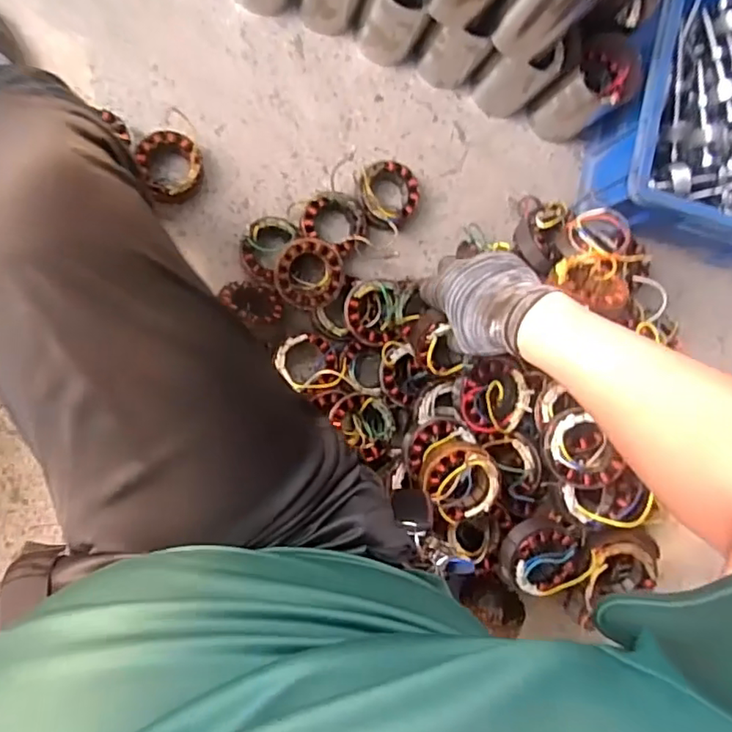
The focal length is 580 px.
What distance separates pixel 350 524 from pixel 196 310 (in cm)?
18.6

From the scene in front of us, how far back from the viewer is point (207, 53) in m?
0.773

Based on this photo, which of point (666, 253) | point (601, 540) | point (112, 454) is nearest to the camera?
point (112, 454)

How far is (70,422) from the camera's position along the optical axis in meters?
0.337

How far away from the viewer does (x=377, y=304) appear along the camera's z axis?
0.790m

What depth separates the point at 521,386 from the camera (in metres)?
0.712

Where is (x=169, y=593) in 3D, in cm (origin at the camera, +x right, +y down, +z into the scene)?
(-10.6, 12.1, 30.0)

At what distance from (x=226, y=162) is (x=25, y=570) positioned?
0.580 m

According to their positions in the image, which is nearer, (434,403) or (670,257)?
(434,403)

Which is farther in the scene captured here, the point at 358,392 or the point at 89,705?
the point at 358,392

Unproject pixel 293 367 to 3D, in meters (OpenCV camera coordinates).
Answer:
(-0.107, 0.002, 0.807)

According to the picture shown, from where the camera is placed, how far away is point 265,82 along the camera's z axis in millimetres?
794

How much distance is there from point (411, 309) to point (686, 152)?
1.429 feet

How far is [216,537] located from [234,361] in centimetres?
11.7

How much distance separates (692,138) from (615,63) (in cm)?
14.3

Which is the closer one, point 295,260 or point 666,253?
point 295,260

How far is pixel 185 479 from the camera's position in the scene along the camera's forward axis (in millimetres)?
361

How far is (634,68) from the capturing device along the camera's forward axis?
2.648 feet

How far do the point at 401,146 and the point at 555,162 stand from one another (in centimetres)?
23.5

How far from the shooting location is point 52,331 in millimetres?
306

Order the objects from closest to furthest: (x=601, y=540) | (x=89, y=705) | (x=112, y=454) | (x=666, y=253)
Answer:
(x=89, y=705) → (x=112, y=454) → (x=601, y=540) → (x=666, y=253)

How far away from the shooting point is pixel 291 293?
0.733m

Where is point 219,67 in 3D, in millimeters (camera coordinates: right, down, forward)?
(-203, -403, 777)
